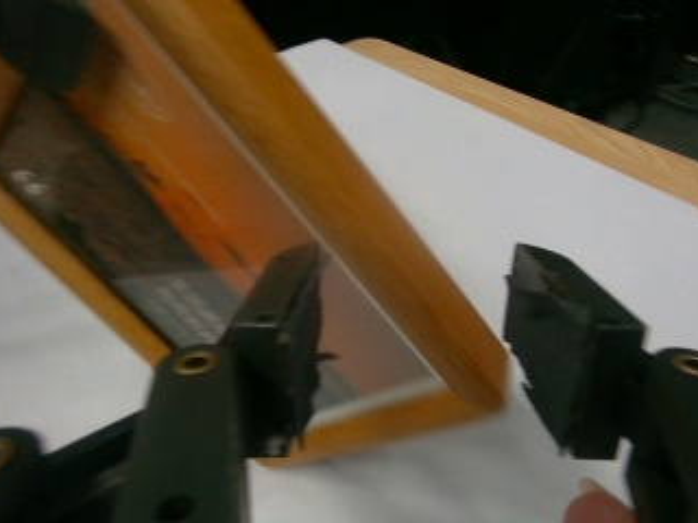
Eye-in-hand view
Operator: So how far is the point at [402, 112] from the point at [402, 86]? (in inches) Leave out the unit.
Robot: 2.2
Operator: So how far is the point at [555, 188] from the point at [686, 68]? (in inches) Leave out the unit.
Robot: 73.3
Operator: So how far is the point at [149, 284] from the point at [572, 127]? (in inches) Leave out the unit.
Robot: 15.4
Operator: How far away from the viewer does the point at [417, 44] sit? (in inches) Leave out the unit.
Robot: 58.4
